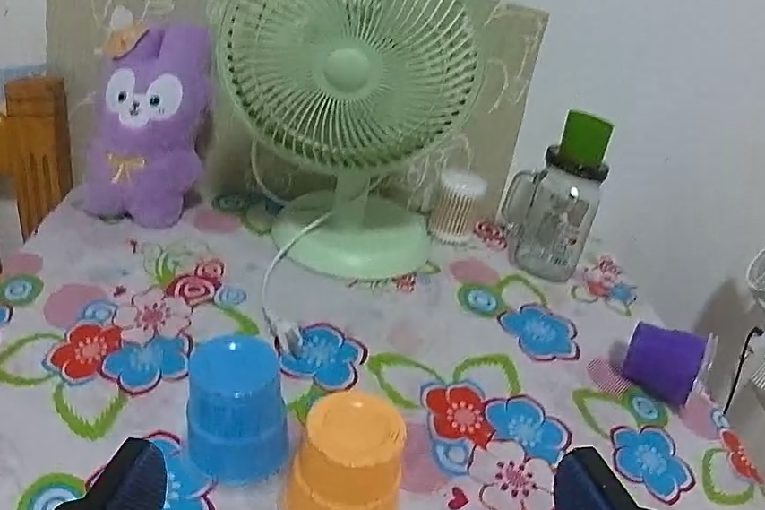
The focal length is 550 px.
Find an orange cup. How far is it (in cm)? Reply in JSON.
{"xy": [348, 470], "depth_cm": 26.6}
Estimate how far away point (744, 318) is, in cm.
85.8
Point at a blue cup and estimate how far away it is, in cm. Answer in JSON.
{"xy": [236, 410], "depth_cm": 29.4}
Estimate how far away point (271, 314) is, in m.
0.472
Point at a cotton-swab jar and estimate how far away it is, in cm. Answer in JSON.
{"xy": [458, 205], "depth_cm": 62.2}
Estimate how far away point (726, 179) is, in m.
0.698
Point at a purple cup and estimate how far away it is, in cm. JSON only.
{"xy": [664, 362], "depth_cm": 43.3}
